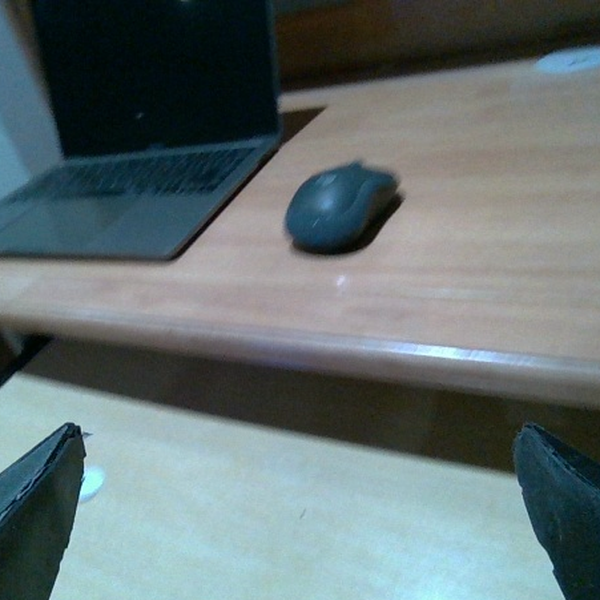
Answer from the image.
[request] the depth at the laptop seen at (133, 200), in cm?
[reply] 44.5 centimetres.
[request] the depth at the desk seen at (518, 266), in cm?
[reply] 26.5 centimetres.
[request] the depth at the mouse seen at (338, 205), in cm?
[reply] 30.4 centimetres.
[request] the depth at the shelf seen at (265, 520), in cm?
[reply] 27.6 centimetres.
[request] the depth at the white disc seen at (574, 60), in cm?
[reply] 46.7 centimetres.
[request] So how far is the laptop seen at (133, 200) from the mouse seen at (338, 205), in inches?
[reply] 8.2 inches.
